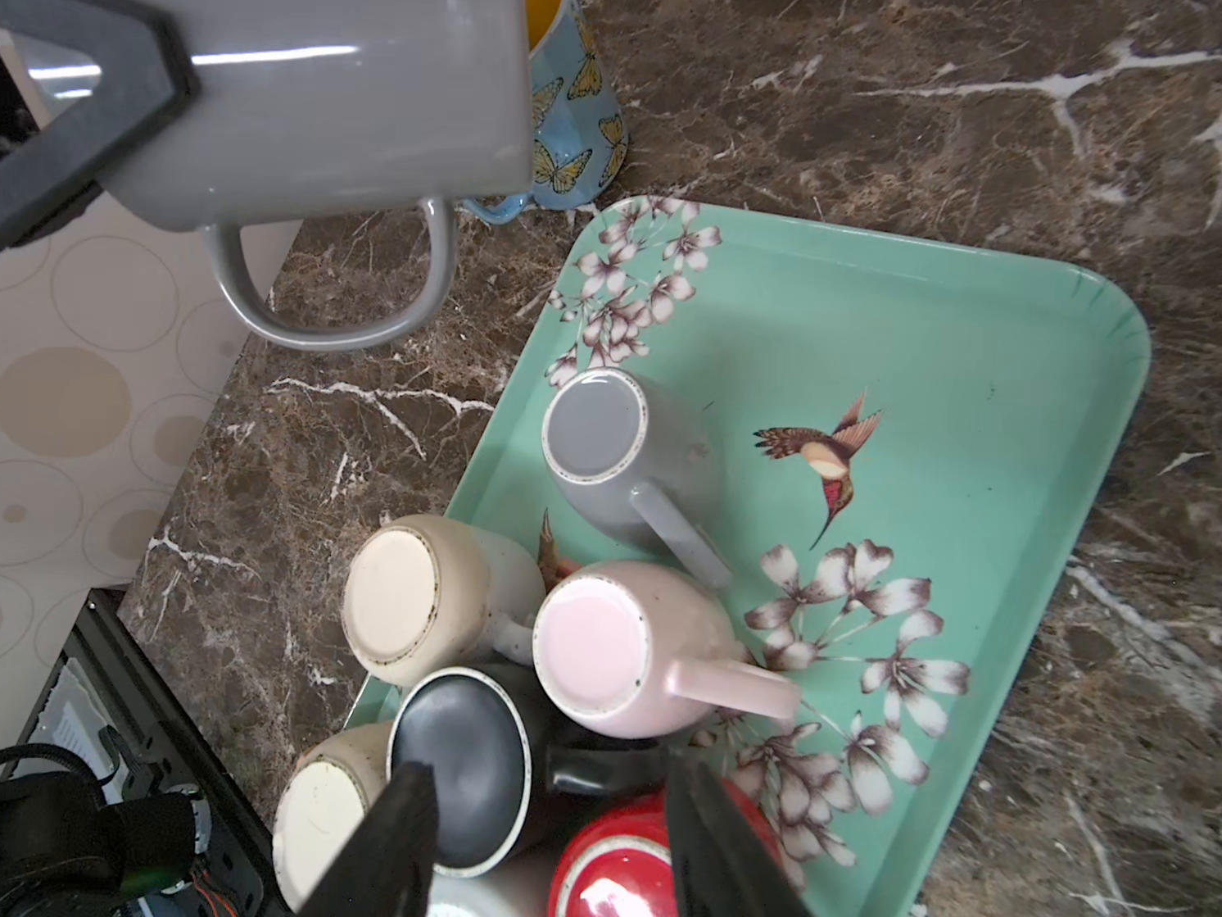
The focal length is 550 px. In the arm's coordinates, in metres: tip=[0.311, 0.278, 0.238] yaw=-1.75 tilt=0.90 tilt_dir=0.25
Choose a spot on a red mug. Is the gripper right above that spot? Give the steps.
Red mug: at (614, 902)
Spot straight below the gripper: (750, 715)
Error right in the picture: about -0.043 m
Error up in the picture: about -0.060 m
Picture right, in the arm's axes = (cos(yaw), sin(yaw)) = (cos(-1.75), sin(-1.75)) = (-0.178, -0.984)
Picture up, in the arm's axes = (-sin(yaw), cos(yaw)) = (0.984, -0.178)
Move = error right * picture right + error up * picture up = -0.043 * (-0.178, -0.984) + (-0.060) * (0.984, -0.178) = (-0.051, 0.053) m
New position = tip + move = (0.311, 0.278) + (-0.051, 0.053) = (0.260, 0.331) m
Distance to move = sqrt((-0.051)^2 + 0.053^2) = 0.074 m
Lined up (within 0.02 m)? 0.074 >= 0.02, so no
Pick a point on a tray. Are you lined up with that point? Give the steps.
Tray: at (997, 349)
Spot straight below the gripper: (750, 715)
Error right in the picture: about 0.134 m
Error up in the picture: about 0.162 m
Picture right, in the arm's axes = (cos(yaw), sin(yaw)) = (cos(-1.75), sin(-1.75)) = (-0.178, -0.984)
Picture up, in the arm's axes = (-sin(yaw), cos(yaw)) = (0.984, -0.178)
Move = error right * picture right + error up * picture up = 0.134 * (-0.178, -0.984) + 0.162 * (0.984, -0.178) = (0.136, -0.161) m
New position = tip + move = (0.311, 0.278) + (0.136, -0.161) = (0.447, 0.117) m
Distance to move = sqrt(0.136^2 + (-0.161)^2) = 0.211 m
Lined up (within 0.02 m)? 0.211 >= 0.02, so no
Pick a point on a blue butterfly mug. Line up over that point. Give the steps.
Blue butterfly mug: at (577, 117)
Spot straight below the gripper: (750, 715)
Error right in the picture: about -0.060 m
Error up in the picture: about 0.334 m
Picture right, in the arm's axes = (cos(yaw), sin(yaw)) = (cos(-1.75), sin(-1.75)) = (-0.178, -0.984)
Picture up, in the arm's axes = (-sin(yaw), cos(yaw)) = (0.984, -0.178)
Move = error right * picture right + error up * picture up = -0.060 * (-0.178, -0.984) + 0.334 * (0.984, -0.178) = (0.339, 0.000) m
New position = tip + move = (0.311, 0.278) + (0.339, 0.000) = (0.650, 0.278) m
Distance to move = sqrt(0.339^2 + 0.000^2) = 0.339 m
Lined up before moving (within 0.02 m)? 0.339 >= 0.02, so no
